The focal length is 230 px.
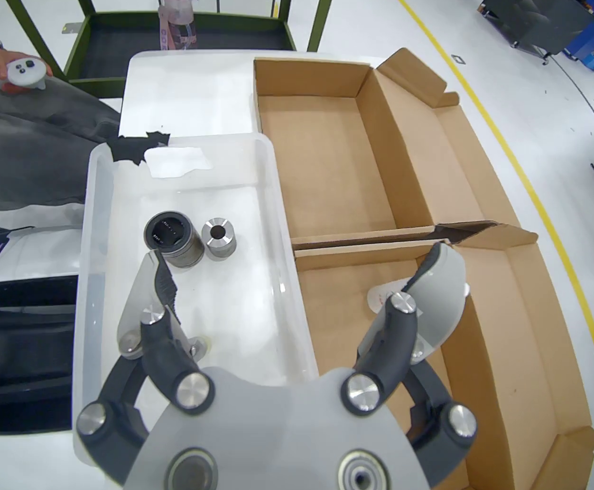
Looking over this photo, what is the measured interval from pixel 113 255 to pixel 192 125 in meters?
0.243

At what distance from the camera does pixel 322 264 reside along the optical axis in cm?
30.5

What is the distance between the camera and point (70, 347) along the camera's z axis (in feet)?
1.633

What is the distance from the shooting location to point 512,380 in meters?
0.276

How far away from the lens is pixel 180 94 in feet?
1.266

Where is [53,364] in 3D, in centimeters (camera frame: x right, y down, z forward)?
(-56.1, 27.7, 46.9)

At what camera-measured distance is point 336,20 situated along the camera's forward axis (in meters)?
1.541

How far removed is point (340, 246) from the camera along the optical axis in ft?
0.885

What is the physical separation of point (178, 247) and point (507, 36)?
387.2cm

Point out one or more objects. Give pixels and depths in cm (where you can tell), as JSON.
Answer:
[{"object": "clear plastic bin", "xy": [282, 230]}, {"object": "black ring-shaped bearing", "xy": [174, 238]}, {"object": "smaller silver bushing", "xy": [219, 238], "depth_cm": 28.8}, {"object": "white bottle", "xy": [380, 293], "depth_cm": 29.4}]

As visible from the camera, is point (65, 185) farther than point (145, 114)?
Yes

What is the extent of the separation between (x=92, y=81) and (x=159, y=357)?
0.787 metres

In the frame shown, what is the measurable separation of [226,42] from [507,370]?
106.3 cm

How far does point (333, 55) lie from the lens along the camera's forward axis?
48.6cm

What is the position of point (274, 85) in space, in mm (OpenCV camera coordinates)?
(-41, -290, 391)

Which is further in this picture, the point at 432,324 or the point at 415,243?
the point at 415,243

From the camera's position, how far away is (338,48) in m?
1.414

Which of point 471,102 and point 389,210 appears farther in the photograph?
point 471,102
